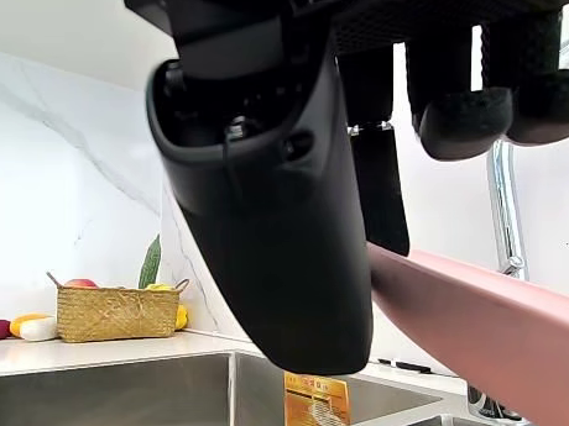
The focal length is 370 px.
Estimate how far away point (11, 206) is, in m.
0.946
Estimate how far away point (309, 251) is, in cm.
5.9
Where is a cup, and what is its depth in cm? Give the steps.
Position in the image: (515, 334)
Opposite edges: (486, 394), (546, 290)
Apparent size = sqrt((546 - 486)**2 + (394 - 290)**2) = 120 px
Actual size ~ 2.5 cm
Distance = focal length * actual size / apparent size = 370 * 2.5 / 120 = 7.7 cm
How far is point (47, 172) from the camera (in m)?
1.008
